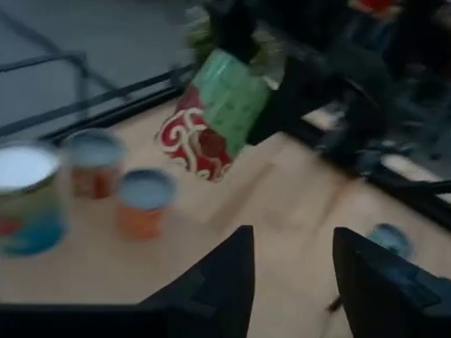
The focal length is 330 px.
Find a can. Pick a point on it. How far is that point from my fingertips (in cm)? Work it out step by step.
Where the fingertips would meet: pixel (299, 245), depth ≈ 11.0 cm
Can: pixel (10, 169), depth ≈ 28.4 cm
Forward = object depth - fingertip depth = 28.4 - 11.0 = 17.4 cm
Right of the fingertips ≈ -23.3 cm
Down from the fingertips ≈ -3.5 cm
Straight-line distance = sqrt(forward^2 + right^2 + down^2) = sqrt(17.4^2 + (-23.3)^2 + (-3.5)^2) = 29.3 cm
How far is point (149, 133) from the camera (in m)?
0.60
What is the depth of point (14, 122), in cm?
162.6
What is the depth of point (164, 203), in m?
0.36
